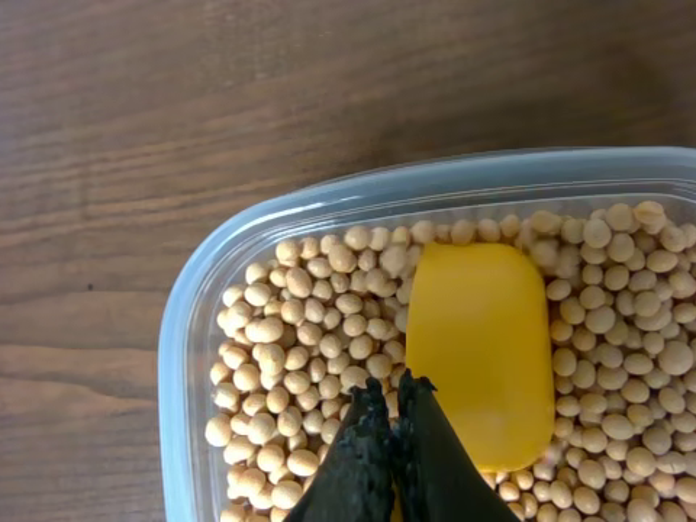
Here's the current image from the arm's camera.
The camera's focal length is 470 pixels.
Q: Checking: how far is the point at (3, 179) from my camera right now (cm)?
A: Roughly 22.8 centimetres from the viewpoint.
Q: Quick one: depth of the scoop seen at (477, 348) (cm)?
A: I'd estimate 11.0 centimetres.
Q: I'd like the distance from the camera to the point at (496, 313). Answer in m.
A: Approximately 0.112 metres.
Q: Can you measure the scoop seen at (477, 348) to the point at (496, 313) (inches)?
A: 0.4 inches or so.
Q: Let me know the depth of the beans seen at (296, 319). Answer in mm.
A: Estimated at 122 millimetres.
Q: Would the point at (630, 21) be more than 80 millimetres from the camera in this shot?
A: yes
